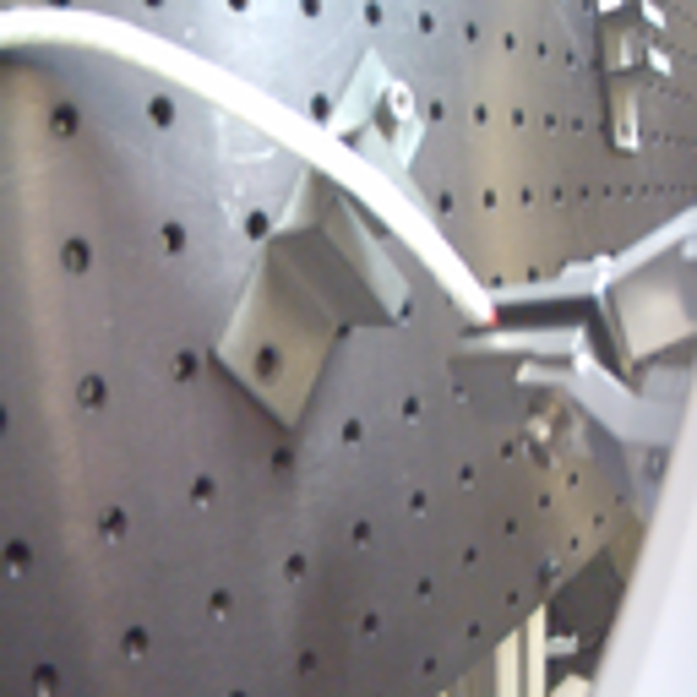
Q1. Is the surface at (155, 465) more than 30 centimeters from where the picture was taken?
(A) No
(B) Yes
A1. A

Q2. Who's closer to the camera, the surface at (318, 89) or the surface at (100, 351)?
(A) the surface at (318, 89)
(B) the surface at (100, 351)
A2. B

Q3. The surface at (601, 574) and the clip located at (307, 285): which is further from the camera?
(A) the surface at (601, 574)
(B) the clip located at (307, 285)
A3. A

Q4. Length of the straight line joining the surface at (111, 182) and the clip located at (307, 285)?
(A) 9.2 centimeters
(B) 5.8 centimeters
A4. B

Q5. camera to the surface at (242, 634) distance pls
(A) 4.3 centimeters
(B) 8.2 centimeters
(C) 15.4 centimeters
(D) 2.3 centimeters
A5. C

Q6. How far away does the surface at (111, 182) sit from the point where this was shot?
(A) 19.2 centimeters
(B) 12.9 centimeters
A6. B

